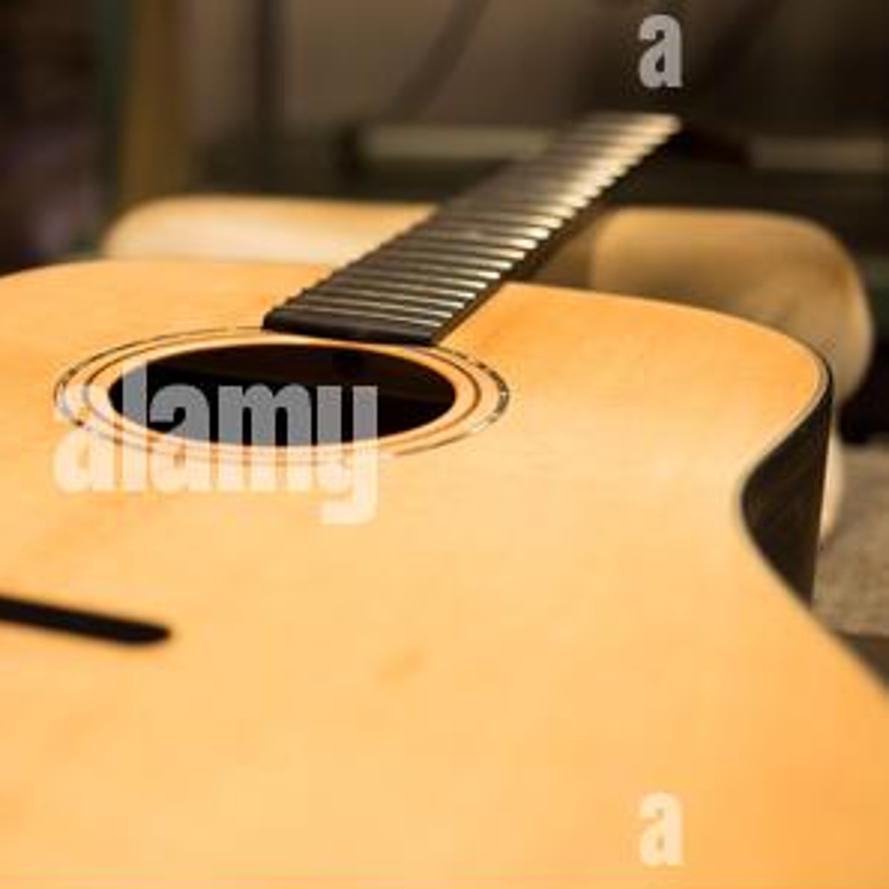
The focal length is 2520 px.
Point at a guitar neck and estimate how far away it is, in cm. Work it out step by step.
Location: (474, 240)
Edge pixels: (279, 330), (671, 118)
Size in pixels = √((671 - 279)² + (330 - 118)²) = 446 px
True size ≈ 14.4 cm
Distance = focal length · true size / size in pixels = 2520 · 14.4 / 446 = 81.4 cm
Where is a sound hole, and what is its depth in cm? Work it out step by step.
Location: (282, 396)
Edge pixels: (109, 396), (453, 396)
Size in pixels = 453 - 109 = 344 px
True size ≈ 10.2 cm
Distance = focal length · true size / size in pixels = 2520 · 10.2 / 344 = 74.7 cm
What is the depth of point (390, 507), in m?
0.63
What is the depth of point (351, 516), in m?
0.63
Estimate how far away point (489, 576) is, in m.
0.60
